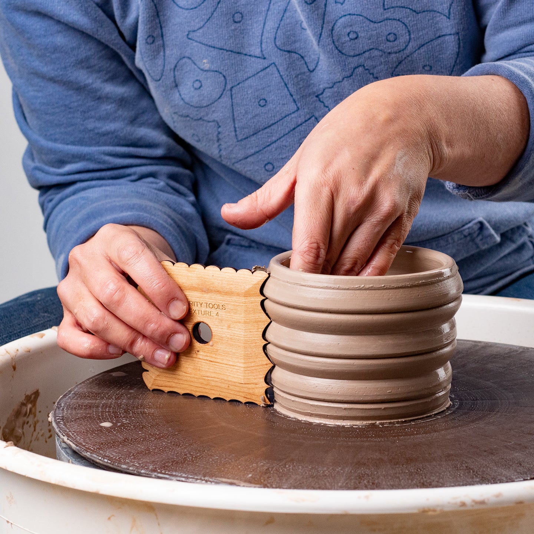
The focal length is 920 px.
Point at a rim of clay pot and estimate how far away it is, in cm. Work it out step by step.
Pixel: (382, 282)
Endpoints: (272, 275), (456, 267)
Size in the image = √((456 − 272)² + (275 − 267)²) = 184 px
Real size ≈ 10.5 cm
Distance from the camera = focal length × real size ÷ size in the image = 920 × 10.5 ÷ 184 = 52.5 cm
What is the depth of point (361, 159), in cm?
53.6
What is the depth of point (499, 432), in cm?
50.8
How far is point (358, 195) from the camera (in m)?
0.531
